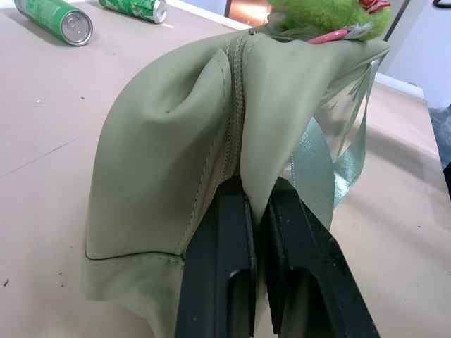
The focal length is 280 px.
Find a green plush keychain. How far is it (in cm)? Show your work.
Position in the image: (298, 19)
Opposite edges: (268, 20), (389, 20)
Size in pixels = 389 - 268 = 121 px
Real size ≈ 5.0 cm
Depth = focal length × real size / size in pixels = 280 × 5.0 / 121 = 11.6 cm
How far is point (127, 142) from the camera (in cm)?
9.0
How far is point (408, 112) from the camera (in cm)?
52.8
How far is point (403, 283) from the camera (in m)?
0.223
